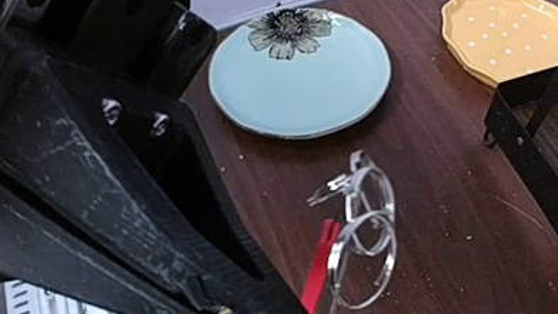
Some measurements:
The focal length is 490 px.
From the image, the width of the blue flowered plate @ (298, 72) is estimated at 0.197 meters.
